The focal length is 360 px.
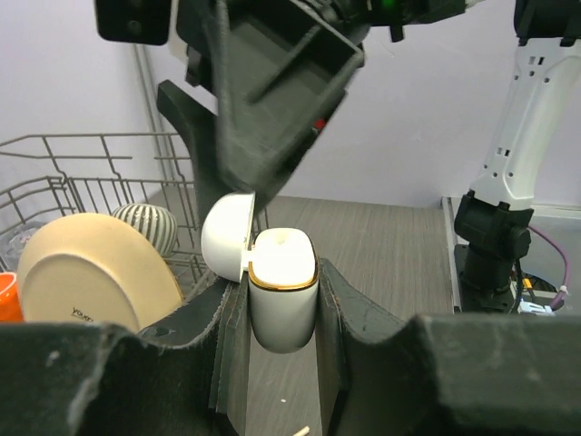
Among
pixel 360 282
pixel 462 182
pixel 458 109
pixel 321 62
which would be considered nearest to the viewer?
pixel 321 62

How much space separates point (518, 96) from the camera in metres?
0.409

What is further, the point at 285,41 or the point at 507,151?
the point at 507,151

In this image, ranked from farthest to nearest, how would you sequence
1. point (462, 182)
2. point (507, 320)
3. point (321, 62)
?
point (462, 182) > point (321, 62) > point (507, 320)

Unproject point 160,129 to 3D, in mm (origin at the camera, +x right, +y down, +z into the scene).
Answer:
(-347, -239, 938)

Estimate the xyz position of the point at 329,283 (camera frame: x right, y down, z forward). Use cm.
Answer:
(1.2, 1.9, 10.8)

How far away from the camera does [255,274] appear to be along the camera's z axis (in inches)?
4.33

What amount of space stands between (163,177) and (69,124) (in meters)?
0.314

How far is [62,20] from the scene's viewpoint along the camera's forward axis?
2.199 ft

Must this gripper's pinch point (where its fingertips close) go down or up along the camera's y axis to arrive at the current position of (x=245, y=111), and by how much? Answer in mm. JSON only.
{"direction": "up", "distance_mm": 59}

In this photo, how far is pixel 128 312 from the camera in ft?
1.016

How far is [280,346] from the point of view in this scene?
0.115 meters

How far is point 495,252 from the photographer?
46.3cm

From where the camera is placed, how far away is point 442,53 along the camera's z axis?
0.672m

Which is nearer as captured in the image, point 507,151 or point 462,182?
point 507,151

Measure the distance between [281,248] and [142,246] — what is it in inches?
9.30

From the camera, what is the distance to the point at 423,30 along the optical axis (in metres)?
0.663

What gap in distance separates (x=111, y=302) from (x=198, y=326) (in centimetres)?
28.0

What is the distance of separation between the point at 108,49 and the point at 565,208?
40.49 inches

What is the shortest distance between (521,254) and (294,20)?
0.453 meters

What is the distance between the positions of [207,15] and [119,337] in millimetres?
151

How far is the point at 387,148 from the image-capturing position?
783mm

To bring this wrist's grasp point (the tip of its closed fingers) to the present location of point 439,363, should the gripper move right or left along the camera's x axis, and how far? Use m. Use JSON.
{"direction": "right", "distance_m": 0.017}

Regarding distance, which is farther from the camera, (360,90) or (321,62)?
(360,90)

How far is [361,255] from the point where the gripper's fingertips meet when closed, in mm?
503

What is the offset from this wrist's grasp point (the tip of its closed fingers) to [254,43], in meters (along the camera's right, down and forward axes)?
(-0.012, -0.094, 0.003)

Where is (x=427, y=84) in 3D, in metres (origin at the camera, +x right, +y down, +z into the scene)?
(0.269, -0.270, 0.703)
